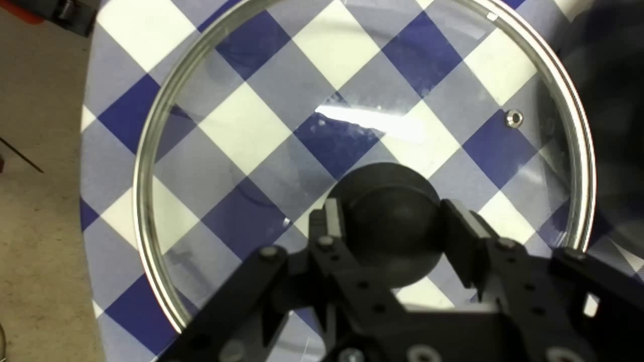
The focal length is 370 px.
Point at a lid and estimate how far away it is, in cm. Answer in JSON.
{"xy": [318, 88], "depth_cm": 24.8}
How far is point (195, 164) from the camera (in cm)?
24.1
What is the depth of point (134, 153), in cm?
23.8
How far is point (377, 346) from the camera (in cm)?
7.7
